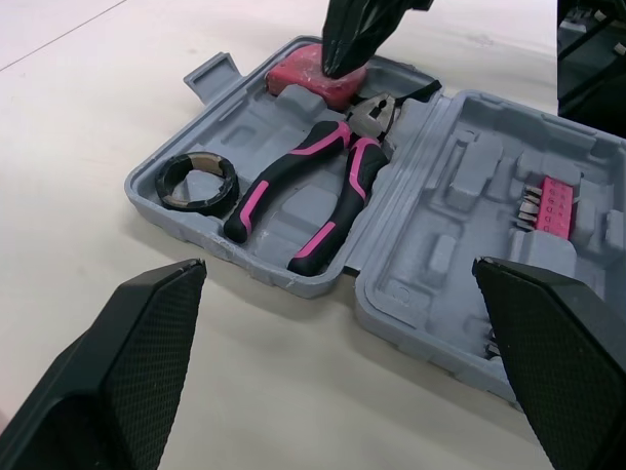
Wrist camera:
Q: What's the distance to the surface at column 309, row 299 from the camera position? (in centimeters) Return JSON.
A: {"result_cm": 18.4}
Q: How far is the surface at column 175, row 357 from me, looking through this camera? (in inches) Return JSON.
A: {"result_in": 3.2}
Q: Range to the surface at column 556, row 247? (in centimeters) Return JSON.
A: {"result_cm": 19.1}
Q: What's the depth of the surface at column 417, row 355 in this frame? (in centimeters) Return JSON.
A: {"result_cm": 16.6}
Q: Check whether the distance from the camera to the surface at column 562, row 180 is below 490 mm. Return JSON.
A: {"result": true}
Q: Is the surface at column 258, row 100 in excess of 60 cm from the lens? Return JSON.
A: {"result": false}
